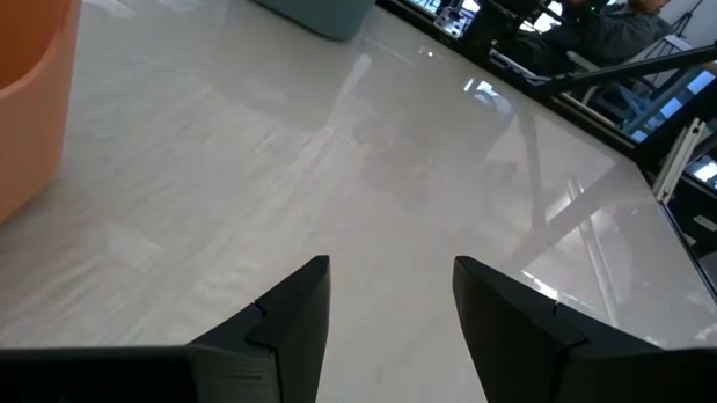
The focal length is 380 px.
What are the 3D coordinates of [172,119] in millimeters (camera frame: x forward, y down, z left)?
(255, -56, 127)

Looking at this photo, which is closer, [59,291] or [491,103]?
[59,291]

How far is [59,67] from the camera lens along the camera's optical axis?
0.141 m

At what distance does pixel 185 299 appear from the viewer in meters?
0.175

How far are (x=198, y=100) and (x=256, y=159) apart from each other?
0.069 m

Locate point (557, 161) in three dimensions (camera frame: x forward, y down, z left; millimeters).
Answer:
(534, -57, -284)

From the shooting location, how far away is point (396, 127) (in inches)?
15.31

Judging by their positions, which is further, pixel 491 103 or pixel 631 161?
pixel 631 161

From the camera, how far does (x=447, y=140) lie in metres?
0.420

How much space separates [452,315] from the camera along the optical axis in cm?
24.4

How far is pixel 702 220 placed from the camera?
723mm

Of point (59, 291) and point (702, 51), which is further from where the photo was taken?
point (702, 51)

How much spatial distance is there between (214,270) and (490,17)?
0.633m

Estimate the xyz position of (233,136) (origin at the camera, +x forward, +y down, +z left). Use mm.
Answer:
(271, -47, 91)

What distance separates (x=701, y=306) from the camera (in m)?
0.420

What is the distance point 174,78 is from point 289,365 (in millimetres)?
284

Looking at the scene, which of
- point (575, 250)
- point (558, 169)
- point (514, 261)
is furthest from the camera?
point (558, 169)

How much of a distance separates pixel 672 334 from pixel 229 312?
1.338ft

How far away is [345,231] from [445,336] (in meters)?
0.092

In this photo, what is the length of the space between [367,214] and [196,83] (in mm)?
169

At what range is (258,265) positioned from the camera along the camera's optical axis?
0.674ft

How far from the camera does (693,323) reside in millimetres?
386

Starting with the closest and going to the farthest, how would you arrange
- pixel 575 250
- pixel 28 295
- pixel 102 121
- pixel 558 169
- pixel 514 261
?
1. pixel 28 295
2. pixel 102 121
3. pixel 514 261
4. pixel 575 250
5. pixel 558 169
